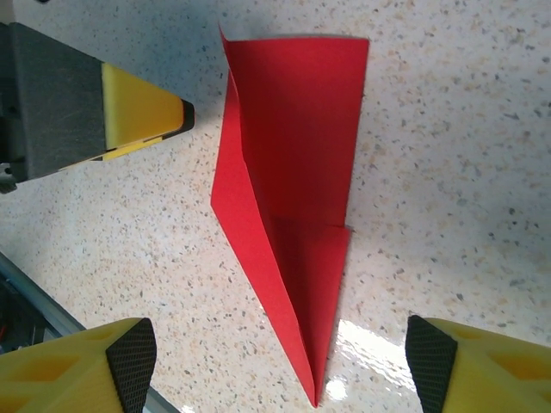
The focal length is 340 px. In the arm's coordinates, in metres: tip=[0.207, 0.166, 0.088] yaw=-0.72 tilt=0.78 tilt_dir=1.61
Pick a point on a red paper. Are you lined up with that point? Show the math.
Red paper: pixel (295, 89)
Spot straight below the gripper: (378, 292)
Gap right in the image ≈ -0.042 m
Gap up in the image ≈ 0.110 m
Image right, in the arm's axes = (cos(yaw), sin(yaw)) = (cos(-0.72), sin(-0.72)) = (0.752, -0.659)
Image up, in the arm's axes = (-sin(yaw), cos(yaw)) = (0.659, 0.752)
Move = gap right · image right + gap up · image up = -0.042 · (0.752, -0.659) + 0.110 · (0.659, 0.752) = (0.041, 0.110) m
Target = tip + move = (0.207, 0.166) + (0.041, 0.110) = (0.248, 0.276) m
Distance to move = √(0.041² + 0.110²) = 0.117 m
Lined up (within 0.02 m)? 0.117 ≥ 0.02, so no
